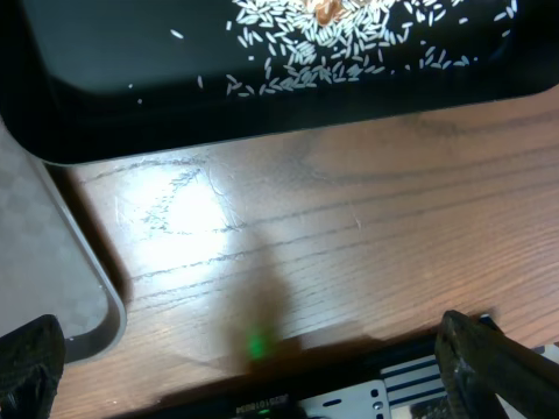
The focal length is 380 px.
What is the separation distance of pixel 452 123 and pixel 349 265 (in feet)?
0.38

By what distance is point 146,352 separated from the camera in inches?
11.34

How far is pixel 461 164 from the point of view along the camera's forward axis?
0.26m

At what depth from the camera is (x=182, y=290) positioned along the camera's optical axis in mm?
266

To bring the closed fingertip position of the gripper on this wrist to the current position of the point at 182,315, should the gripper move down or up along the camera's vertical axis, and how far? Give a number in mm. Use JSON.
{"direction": "down", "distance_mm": 45}

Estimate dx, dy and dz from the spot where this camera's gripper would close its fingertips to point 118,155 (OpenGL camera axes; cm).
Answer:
(-6.7, 6.0, -7.8)

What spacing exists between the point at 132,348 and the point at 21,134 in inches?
7.40

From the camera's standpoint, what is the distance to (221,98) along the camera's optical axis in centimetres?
20.6

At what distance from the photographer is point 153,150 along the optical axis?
0.572 ft

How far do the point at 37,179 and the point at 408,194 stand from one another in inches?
9.14

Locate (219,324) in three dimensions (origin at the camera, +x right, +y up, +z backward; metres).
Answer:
(-0.046, -0.088, -0.287)

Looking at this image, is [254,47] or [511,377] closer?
[511,377]

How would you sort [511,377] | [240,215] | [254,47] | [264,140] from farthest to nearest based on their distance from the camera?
1. [240,215]
2. [264,140]
3. [254,47]
4. [511,377]

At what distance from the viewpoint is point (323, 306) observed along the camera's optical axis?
295mm

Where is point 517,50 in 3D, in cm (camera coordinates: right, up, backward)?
(12.9, 8.7, -21.7)

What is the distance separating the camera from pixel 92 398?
0.993ft

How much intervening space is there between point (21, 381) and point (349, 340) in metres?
0.28

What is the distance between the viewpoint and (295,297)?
0.29 meters

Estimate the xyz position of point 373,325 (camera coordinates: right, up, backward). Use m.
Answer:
(0.075, -0.094, -0.314)

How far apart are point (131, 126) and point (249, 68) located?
0.234 feet

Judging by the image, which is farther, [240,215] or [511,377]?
[240,215]

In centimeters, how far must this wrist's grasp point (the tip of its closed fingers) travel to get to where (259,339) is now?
21.7

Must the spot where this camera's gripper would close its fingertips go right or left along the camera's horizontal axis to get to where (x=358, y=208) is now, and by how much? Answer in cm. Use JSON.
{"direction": "right", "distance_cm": 6.1}

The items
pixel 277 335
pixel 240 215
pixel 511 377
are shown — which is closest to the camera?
pixel 511 377

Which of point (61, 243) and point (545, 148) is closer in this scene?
point (61, 243)

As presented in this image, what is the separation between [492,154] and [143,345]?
0.921ft

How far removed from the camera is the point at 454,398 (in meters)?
0.09
